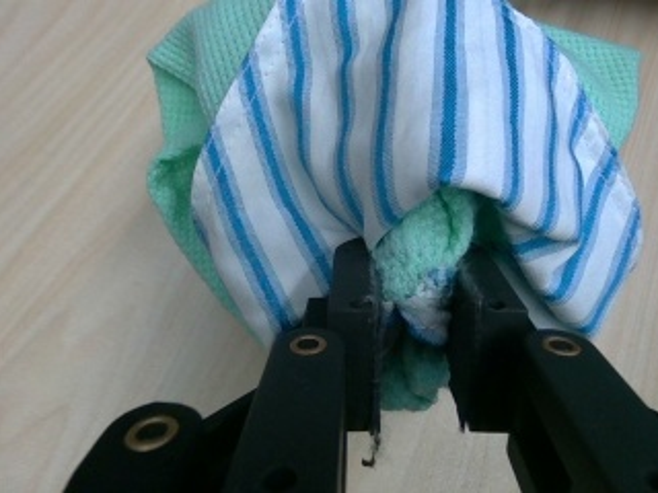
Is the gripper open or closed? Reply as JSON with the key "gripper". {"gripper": "closed"}
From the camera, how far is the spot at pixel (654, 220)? 0.220 metres
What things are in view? A blue-and-white striped cloth, a mint-green cloth, a light wood-look surface and a black gripper are in view.
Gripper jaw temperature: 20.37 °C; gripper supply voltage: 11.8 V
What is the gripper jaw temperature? The gripper jaw temperature is 20.37 °C.
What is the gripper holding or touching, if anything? The gripper is holding bunched-up mint-green and blue-and-white striped cloth between its jaws.
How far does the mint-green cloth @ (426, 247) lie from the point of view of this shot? 0.086 metres
